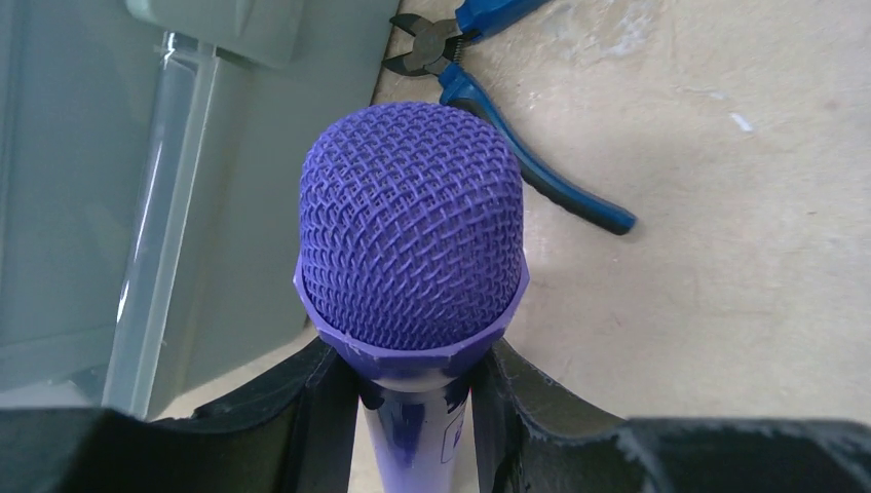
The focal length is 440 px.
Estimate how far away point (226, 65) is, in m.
0.15
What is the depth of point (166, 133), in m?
0.15
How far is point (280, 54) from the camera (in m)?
0.17
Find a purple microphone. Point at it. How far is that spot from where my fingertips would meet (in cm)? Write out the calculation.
Where the fingertips would meet: pixel (419, 322), depth: about 14.8 cm
Purple microphone: pixel (412, 274), depth: about 7.6 cm
Forward = object depth - fingertip depth = 7.6 - 14.8 = -7.2 cm
Right of the fingertips: about 0.2 cm
Down from the fingertips: about -2.0 cm
Total distance = sqrt(forward^2 + right^2 + down^2) = sqrt((-7.2)^2 + 0.2^2 + (-2.0)^2) = 7.5 cm
